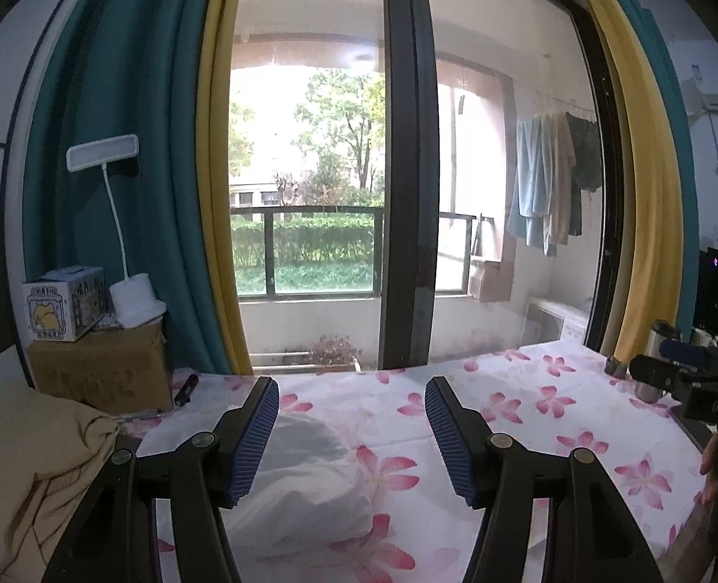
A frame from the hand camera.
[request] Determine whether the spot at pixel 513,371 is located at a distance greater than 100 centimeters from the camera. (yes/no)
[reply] no
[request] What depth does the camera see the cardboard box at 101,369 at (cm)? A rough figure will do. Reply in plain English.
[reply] Measured from the camera, the cardboard box at 101,369 is 32 centimeters away.
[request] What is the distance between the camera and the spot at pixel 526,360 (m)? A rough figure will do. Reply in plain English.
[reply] The spot at pixel 526,360 is at a depth of 0.62 meters.
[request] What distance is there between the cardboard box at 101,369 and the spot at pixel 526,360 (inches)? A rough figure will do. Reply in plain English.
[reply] The Euclidean distance from the cardboard box at 101,369 to the spot at pixel 526,360 measures 33 inches.
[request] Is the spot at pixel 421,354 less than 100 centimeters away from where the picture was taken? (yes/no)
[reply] yes
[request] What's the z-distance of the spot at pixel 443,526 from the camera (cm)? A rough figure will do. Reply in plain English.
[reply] In this image, the depth of the spot at pixel 443,526 is roughly 24 centimeters.
